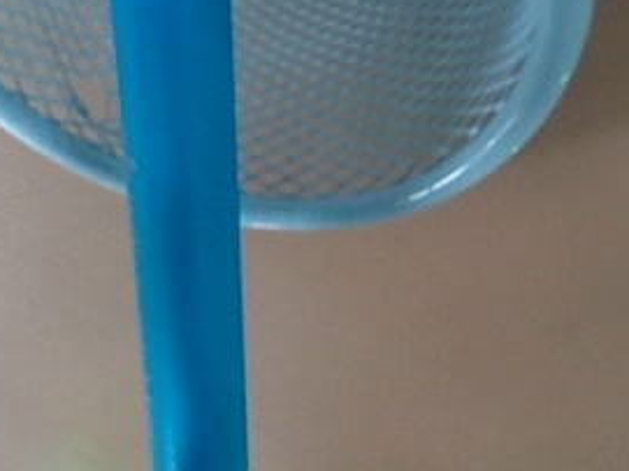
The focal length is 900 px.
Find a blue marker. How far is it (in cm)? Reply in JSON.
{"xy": [172, 207], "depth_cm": 11.0}
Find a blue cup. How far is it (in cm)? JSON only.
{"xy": [497, 68], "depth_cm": 12.3}
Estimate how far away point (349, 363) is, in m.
0.382
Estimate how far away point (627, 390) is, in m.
0.349
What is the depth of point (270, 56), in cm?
15.8
